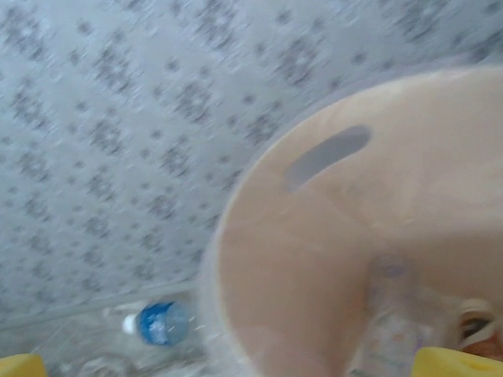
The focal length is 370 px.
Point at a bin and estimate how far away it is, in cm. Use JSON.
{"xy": [427, 185], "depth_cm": 33.9}
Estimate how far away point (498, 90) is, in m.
0.252
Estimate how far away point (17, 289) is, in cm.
70.8
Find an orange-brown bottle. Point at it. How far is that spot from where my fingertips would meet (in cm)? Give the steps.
Where the fingertips would meet: at (229, 368), depth ≈ 9.3 cm
Orange-brown bottle: at (480, 327), depth ≈ 38.9 cm
Forward = object depth − fingertip depth = 38.9 − 9.3 = 29.6 cm
Right of the fingertips ≈ 27.0 cm
Down from the fingertips ≈ 6.9 cm
Distance = √(forward² + right² + down²) = √(29.6² + 27.0² + 6.9²) = 40.7 cm
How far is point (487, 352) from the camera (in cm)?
36.7
